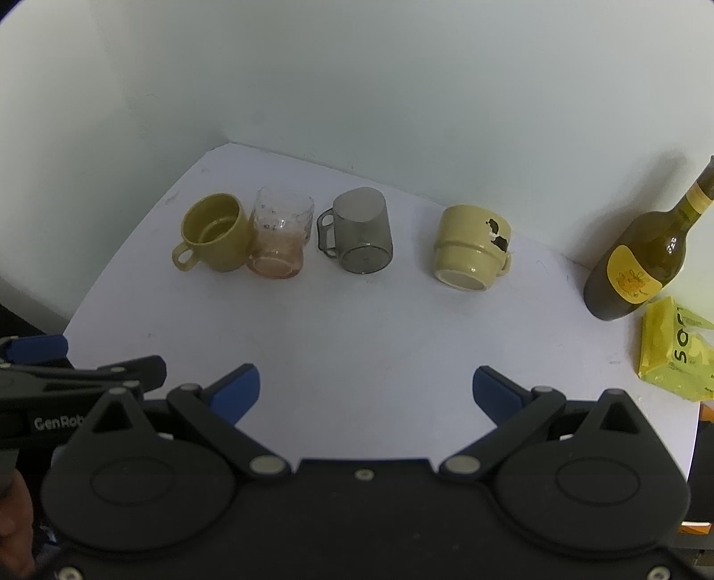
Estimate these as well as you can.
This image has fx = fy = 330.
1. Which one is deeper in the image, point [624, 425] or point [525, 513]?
point [624, 425]
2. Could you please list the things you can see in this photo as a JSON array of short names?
["olive yellow mug", "clear glass with a pinkish lower part", "smoky grey transparent mug", "pale yellow mug with a black mark", "dark green bottle with a yellow label", "yellow soft pack", "white table", "pale wall", "black gripper with blue pads", "part of a hand"]
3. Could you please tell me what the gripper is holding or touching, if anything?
Nothing; it is open and empty.
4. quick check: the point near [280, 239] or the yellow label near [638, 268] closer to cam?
the yellow label
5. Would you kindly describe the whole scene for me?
A white table stands against a pale wall, with several mugs and a glass spread across its far side. A dark bottle with a yellow label and a yellow soft pack are on the right. A black gripper with blue pads is open in the foreground, and part of a hand shows at the lower left.
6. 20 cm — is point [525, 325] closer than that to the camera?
no
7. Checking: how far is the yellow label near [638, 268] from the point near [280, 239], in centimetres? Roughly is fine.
42 cm
